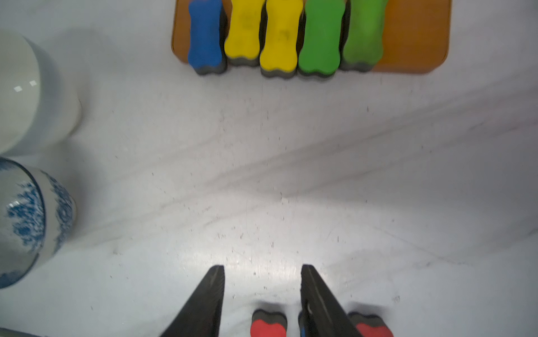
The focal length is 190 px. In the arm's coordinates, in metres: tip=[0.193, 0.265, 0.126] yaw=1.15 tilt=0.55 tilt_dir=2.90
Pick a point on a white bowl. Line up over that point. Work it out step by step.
White bowl: pixel (38, 208)
Spot straight below the gripper: (273, 227)
Error right in the image: about -0.217 m
Error up in the image: about 0.020 m
Image right, in the arm's axes = (cos(yaw), sin(yaw)) = (cos(1.15), sin(1.15)) = (0.408, 0.913)
Image up, in the arm's axes = (-sin(yaw), cos(yaw)) = (-0.913, 0.408)
Move = error right * image right + error up * image up = -0.217 * (0.408, 0.913) + 0.020 * (-0.913, 0.408) = (-0.107, -0.190) m
Target = tip + move = (0.193, 0.265) + (-0.107, -0.190) = (0.086, 0.075) m
Length of the move = sqrt((-0.107)^2 + (-0.190)^2) = 0.218 m
Lined up before moving (within 0.02 m)? 0.218 >= 0.02, so no
